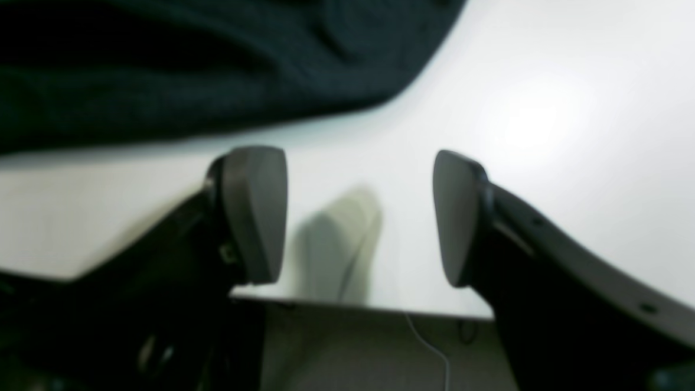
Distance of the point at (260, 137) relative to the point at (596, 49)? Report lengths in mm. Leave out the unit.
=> 159
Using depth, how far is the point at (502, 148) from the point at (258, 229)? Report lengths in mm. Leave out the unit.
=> 111
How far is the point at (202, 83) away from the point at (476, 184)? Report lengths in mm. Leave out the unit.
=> 109
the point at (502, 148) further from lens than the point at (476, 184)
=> Yep
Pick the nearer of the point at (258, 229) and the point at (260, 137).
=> point at (258, 229)
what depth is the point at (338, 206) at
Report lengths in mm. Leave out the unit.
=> 133
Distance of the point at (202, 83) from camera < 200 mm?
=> Yep
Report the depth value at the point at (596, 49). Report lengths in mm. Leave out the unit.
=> 146
